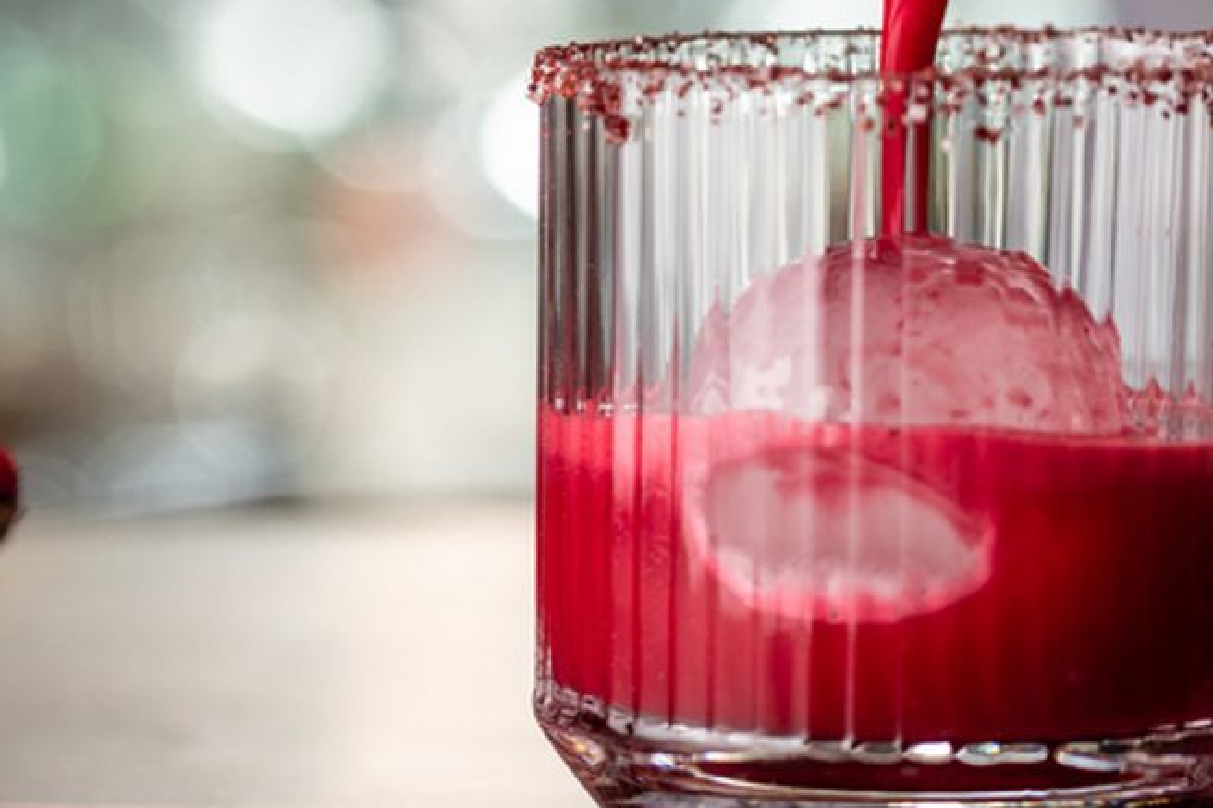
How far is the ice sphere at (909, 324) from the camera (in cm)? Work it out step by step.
Opposite edges: (693, 358), (1125, 377)
Real size: about 4.7 cm
Size in the image = sqrt((1125 - 693)^2 + (377 - 358)^2) = 432 px
Focal length: about 6670 px
Depth = focal length * real size / size in the image = 6670 * 4.7 / 432 = 72.6 cm
